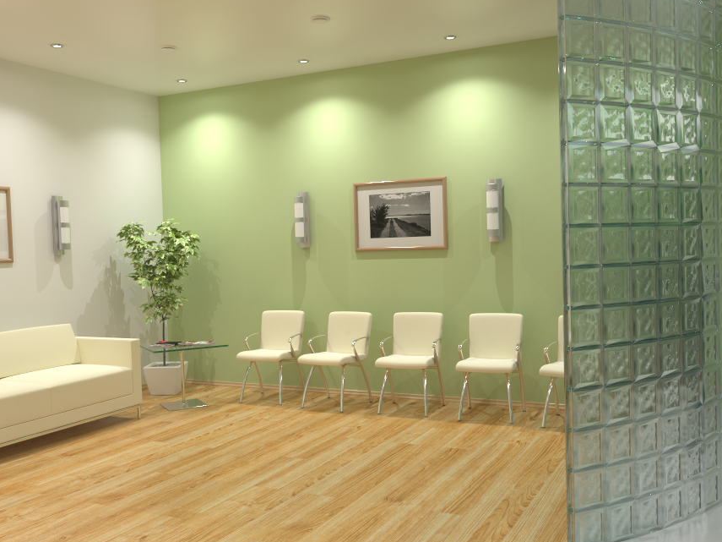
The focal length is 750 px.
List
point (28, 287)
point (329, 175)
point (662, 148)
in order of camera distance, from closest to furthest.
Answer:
point (662, 148)
point (28, 287)
point (329, 175)

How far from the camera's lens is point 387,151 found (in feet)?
24.5

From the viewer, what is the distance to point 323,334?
25.9 feet

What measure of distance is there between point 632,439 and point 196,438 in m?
3.61

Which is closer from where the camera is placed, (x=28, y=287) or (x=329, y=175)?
(x=28, y=287)

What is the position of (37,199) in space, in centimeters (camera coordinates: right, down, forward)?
(-311, -69, 717)

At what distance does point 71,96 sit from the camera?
7.57 meters

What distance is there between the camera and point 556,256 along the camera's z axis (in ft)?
22.3

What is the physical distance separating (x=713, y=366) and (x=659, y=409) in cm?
57

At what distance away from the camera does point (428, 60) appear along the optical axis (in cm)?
724

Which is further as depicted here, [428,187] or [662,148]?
[428,187]

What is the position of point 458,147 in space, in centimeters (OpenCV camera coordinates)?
(93, -117, 715)

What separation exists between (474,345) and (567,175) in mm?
3472

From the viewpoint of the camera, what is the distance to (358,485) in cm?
479

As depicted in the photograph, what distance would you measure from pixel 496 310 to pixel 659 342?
315 cm

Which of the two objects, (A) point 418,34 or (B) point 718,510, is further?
(A) point 418,34

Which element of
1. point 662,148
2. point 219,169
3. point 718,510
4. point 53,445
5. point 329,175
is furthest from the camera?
point 219,169

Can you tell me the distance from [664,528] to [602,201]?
5.78 ft

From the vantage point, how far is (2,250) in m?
6.81

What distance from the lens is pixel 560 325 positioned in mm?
6580

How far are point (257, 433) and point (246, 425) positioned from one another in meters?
0.32

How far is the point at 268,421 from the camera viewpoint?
6657 mm

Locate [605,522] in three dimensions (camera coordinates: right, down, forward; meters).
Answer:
(1.23, 1.26, 3.75)
